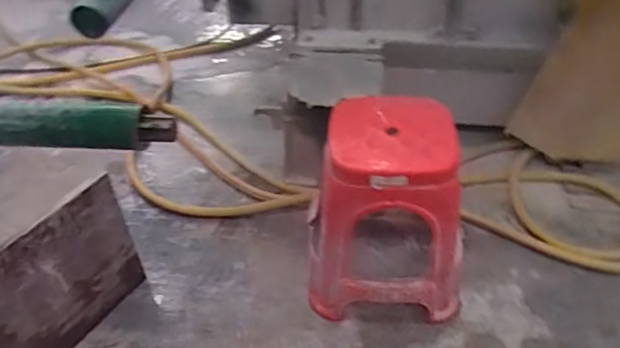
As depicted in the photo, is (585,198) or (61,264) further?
(585,198)

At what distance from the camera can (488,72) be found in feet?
5.571

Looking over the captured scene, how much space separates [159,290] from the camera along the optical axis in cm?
150.6

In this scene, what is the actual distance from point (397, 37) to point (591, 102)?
2.057 ft

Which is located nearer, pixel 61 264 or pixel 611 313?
pixel 61 264

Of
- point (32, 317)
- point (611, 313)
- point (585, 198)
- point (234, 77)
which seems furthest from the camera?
point (234, 77)

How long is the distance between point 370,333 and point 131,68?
1.546 m

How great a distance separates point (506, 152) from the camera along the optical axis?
182.9cm

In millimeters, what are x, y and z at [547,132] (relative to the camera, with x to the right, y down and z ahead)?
(775, -135, 1749)

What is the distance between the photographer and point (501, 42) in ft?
5.284

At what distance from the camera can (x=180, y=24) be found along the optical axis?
267.4 centimetres

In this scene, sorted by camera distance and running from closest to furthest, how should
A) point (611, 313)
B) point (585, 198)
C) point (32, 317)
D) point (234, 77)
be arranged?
point (32, 317), point (611, 313), point (585, 198), point (234, 77)

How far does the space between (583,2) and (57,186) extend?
1724mm

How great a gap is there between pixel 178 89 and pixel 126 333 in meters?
1.072

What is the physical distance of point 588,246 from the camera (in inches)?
62.37

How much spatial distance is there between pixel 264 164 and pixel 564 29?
41.99 inches

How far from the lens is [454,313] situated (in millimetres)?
1397

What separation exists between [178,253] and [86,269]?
0.330 meters

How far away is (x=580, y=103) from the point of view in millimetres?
1650

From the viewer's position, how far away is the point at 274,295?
1.436 m

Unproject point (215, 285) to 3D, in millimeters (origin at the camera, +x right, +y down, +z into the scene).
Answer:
(-265, 313, 1502)

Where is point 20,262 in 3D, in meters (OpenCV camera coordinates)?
(-0.607, 0.186, 1.125)

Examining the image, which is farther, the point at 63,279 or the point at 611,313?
the point at 611,313
